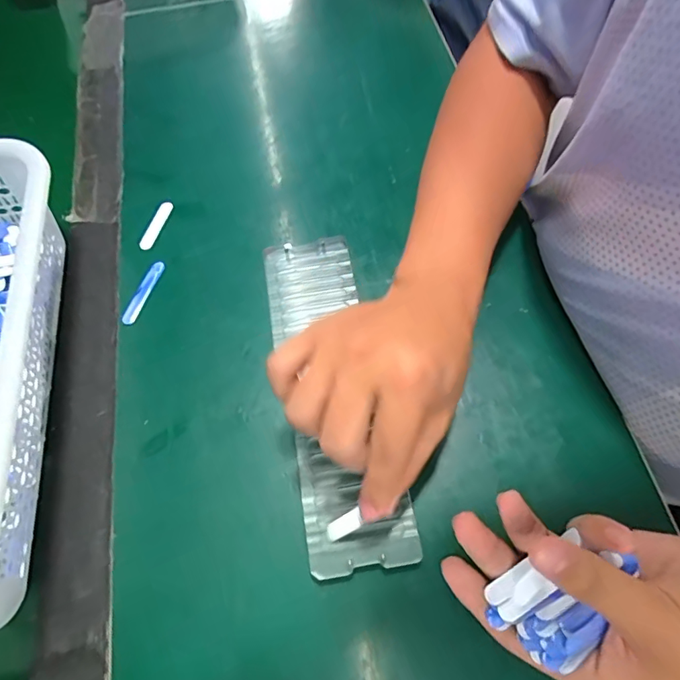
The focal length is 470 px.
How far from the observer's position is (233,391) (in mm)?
342

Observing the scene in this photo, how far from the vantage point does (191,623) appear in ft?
0.927

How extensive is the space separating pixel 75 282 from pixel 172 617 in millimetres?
269

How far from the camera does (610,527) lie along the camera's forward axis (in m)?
0.223

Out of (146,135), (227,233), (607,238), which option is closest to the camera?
(607,238)

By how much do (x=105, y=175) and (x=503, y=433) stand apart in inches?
16.56

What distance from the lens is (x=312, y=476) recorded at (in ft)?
1.001

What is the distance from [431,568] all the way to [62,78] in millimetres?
1256

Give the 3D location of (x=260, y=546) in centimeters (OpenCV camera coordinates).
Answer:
(-5.2, 13.3, 30.3)

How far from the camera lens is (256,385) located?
344 millimetres

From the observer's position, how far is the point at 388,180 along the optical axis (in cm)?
42.8

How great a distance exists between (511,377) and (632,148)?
0.161 m

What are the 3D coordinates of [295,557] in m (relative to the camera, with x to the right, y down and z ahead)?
(-0.029, 0.138, 0.299)

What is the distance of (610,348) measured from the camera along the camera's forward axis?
0.306 m

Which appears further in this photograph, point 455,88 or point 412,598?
point 455,88

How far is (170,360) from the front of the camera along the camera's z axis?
1.146 ft

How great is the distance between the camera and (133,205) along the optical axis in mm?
425

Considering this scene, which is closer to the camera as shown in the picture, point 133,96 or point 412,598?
point 412,598

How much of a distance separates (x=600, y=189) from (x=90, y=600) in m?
0.388

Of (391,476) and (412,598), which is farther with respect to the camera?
(412,598)

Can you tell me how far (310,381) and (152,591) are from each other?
6.64 inches

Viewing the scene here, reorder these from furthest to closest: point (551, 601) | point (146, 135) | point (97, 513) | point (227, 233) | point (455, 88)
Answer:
point (146, 135), point (227, 233), point (455, 88), point (97, 513), point (551, 601)

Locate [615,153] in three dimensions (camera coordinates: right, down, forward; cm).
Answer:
(14.4, -9.7, 24.6)
